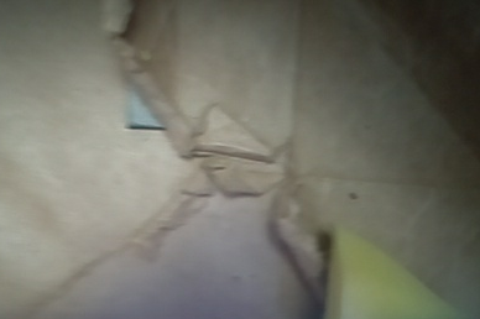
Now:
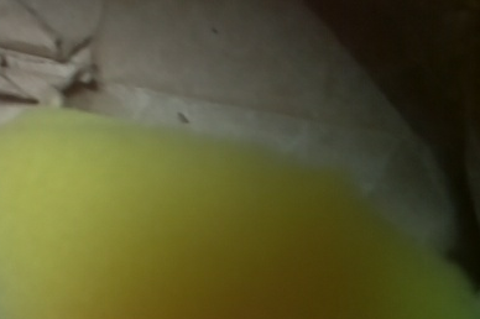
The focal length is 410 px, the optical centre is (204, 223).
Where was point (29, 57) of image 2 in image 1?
[248, 161]
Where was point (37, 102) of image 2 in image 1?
[259, 195]
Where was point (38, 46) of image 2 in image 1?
[256, 153]
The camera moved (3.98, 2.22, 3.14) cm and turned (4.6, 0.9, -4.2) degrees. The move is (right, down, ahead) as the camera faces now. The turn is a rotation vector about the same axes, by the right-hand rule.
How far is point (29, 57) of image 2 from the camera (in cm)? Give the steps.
Match in image 1: (248, 161)
Lens distortion: too large to triangulate
Depth by eye ≈ 6.9 cm
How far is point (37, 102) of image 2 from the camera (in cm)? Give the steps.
Match in image 1: (259, 195)
Lens distortion: small
Corrected for the turn = (259, 195) rotated by (-4.6, -0.9, 4.2) degrees = (253, 232)
Disparity in x = 253 - 37 = 216 px
Pixels from centre = 253 - 204 = 49 px
Depth = (focal length · move right - pixels from centre · move ahead) / disparity = (410 · 3.98 - 49 · 3.14) / 216 = (1631.8 - 153.86) / 216 = 1477.94 / 216 = 6.8 cm
